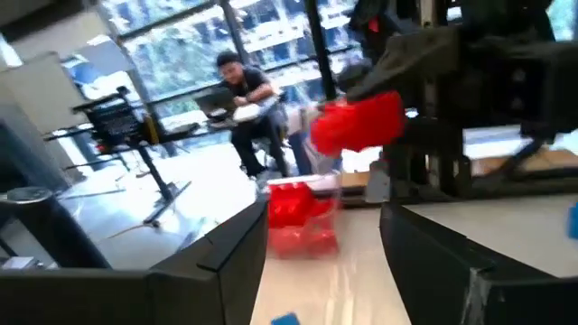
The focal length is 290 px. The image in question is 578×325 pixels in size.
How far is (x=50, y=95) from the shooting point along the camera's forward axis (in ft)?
11.89

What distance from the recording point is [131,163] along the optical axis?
13.135 ft

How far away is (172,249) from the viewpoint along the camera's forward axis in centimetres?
229.6

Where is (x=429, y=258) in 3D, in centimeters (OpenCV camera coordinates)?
(3.5, 2.3, 7.3)

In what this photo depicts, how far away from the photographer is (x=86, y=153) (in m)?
4.25

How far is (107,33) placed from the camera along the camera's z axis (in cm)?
344.8

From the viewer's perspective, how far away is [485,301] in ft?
0.18

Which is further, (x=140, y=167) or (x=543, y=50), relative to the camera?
(x=140, y=167)

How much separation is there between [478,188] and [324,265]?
340 millimetres

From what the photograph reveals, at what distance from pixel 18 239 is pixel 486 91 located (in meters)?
4.38

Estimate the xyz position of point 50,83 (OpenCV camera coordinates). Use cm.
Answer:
(-296.8, -100.7, 355.4)

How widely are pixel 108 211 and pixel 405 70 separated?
12.512 feet

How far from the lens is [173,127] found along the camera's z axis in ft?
7.53

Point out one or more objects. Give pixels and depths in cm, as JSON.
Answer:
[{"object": "held red block", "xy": [356, 122], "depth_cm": 18.1}]

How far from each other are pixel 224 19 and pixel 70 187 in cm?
325.1

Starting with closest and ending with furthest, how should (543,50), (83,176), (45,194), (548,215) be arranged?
(543,50), (548,215), (45,194), (83,176)

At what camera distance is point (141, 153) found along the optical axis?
2840 millimetres

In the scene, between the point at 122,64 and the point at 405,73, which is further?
the point at 122,64
